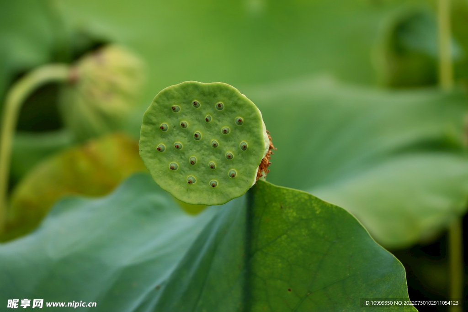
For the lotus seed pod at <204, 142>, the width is 9.0 centimeters.
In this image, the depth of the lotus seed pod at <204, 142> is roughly 42.6 centimeters.
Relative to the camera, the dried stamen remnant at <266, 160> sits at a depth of 44.7 centimeters.
